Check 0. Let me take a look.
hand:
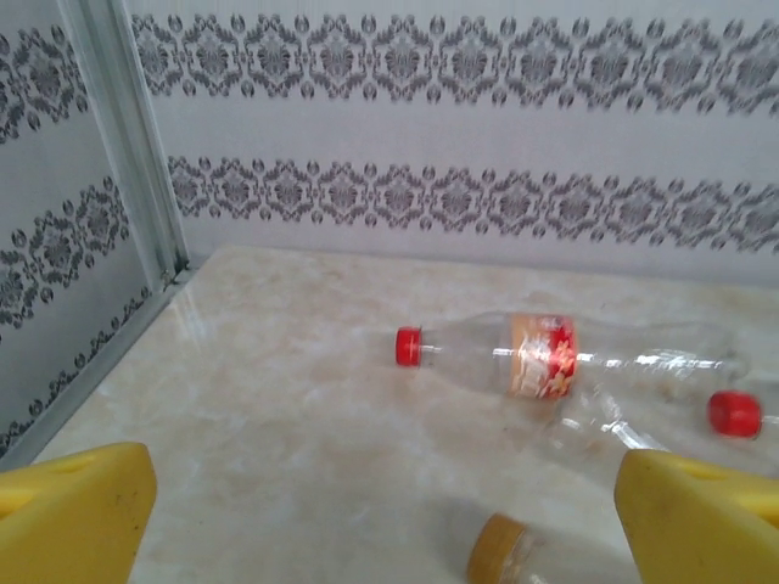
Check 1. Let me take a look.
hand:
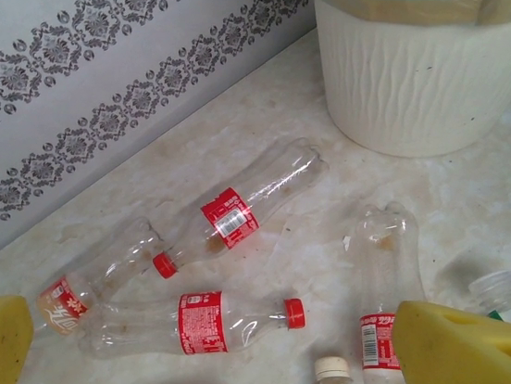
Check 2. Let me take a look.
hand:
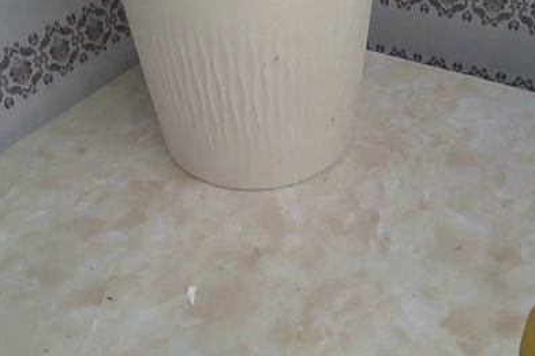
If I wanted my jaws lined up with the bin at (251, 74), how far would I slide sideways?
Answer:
left by 0.2 cm
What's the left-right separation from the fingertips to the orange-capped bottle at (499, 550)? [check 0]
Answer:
right by 5.6 cm
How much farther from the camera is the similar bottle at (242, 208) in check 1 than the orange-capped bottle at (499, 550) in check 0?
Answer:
18.8 cm
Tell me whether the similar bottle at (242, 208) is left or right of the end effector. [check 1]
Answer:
right
